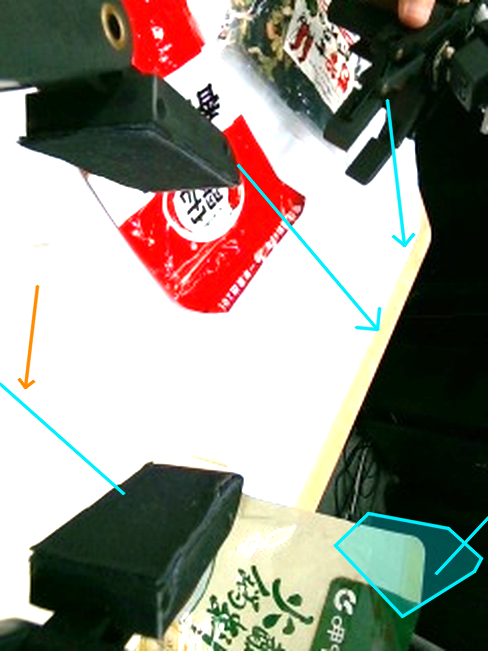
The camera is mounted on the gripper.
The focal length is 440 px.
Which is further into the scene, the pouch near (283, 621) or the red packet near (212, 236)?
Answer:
The red packet is further.
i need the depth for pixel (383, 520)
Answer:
2.100 meters.
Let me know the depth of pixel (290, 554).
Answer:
Somewhere near 0.274 meters.
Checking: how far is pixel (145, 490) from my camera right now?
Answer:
The depth is 0.092 meters.
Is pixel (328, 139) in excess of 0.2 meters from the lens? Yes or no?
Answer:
yes
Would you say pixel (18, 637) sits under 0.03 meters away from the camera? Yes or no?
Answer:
no
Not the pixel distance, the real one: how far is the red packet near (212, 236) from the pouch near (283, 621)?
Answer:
My estimate is 0.246 meters.
